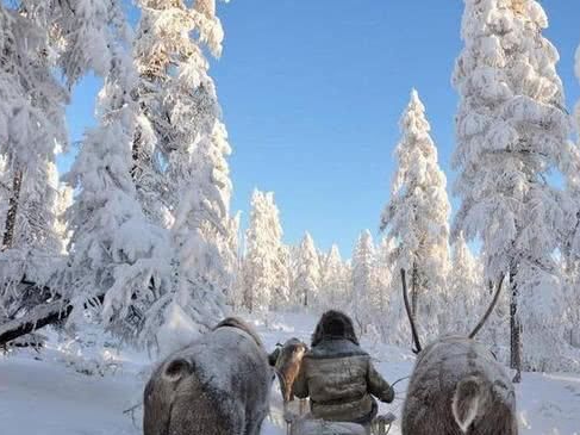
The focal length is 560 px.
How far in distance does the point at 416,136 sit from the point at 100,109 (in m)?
18.6

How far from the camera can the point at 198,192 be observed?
284 inches

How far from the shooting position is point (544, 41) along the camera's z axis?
20.4 metres

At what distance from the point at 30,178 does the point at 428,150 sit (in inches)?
976

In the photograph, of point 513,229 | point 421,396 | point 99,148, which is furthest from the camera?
point 513,229

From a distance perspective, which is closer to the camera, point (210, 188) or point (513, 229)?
point (210, 188)

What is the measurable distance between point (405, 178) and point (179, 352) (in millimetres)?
26357

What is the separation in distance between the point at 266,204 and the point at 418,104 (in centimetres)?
3191

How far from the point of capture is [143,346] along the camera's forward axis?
863 cm

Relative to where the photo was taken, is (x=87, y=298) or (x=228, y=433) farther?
(x=87, y=298)

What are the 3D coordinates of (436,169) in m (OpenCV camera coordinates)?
(7.70, -2.51, 29.22)

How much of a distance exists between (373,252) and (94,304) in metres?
61.3

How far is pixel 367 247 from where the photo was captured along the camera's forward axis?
215 ft

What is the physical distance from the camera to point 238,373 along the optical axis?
3.75m

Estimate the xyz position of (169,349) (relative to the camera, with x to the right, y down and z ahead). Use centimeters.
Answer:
(-143, 157, 661)

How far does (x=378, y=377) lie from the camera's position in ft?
15.9

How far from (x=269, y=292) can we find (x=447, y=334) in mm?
55964

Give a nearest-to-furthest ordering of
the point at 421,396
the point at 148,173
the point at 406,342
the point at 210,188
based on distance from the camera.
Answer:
the point at 421,396 < the point at 210,188 < the point at 148,173 < the point at 406,342

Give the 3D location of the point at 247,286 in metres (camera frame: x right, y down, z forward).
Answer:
(-4.86, 7.82, 63.10)

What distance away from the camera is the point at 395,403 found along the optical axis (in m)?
15.4

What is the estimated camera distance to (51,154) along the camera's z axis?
7642 mm

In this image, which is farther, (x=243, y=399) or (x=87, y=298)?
(x=87, y=298)

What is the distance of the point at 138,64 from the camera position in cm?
1620
